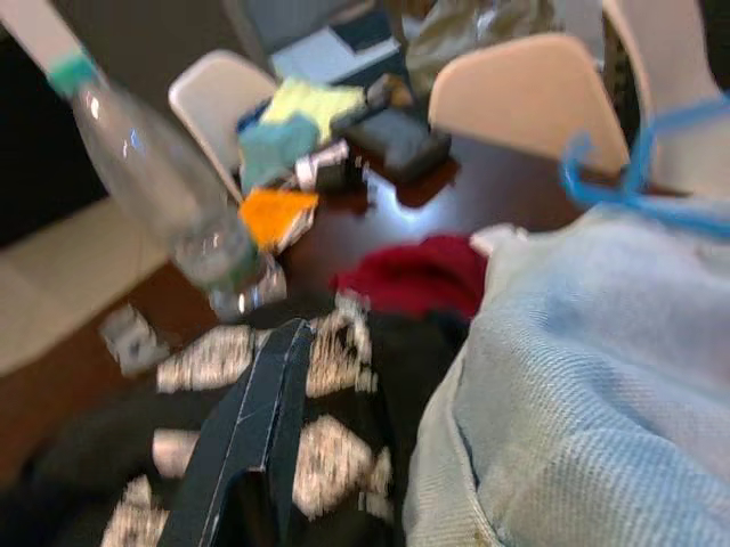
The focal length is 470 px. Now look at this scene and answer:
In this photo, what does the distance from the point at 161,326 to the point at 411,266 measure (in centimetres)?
33.5

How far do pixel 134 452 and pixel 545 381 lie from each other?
0.717 ft

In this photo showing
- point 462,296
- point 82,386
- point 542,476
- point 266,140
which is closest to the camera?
point 542,476

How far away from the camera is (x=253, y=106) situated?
1188 mm

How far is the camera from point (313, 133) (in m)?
1.070

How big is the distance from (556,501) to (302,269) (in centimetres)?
48.1

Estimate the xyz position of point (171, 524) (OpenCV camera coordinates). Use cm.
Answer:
(-2.7, 3.5, 6.5)

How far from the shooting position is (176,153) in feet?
1.186

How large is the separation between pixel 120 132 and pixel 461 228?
0.320m

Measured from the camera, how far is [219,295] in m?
0.431

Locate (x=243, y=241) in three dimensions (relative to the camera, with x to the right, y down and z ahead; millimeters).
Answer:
(-113, -27, 422)

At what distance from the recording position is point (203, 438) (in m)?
0.077

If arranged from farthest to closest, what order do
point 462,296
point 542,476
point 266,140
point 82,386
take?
point 266,140
point 82,386
point 462,296
point 542,476

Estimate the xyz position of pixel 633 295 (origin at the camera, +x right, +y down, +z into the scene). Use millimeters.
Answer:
(64, 6, 112)

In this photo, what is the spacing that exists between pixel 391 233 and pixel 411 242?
0.029 metres

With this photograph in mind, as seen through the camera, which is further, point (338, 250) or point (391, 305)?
point (338, 250)

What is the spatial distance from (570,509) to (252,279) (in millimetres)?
409

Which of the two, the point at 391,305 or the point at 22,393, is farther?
the point at 22,393

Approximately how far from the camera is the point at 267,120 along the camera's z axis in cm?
111.9

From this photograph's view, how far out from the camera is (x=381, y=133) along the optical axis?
605 millimetres

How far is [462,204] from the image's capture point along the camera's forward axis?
20.22 inches

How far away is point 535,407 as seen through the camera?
74 mm

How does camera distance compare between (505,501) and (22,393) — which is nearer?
(505,501)
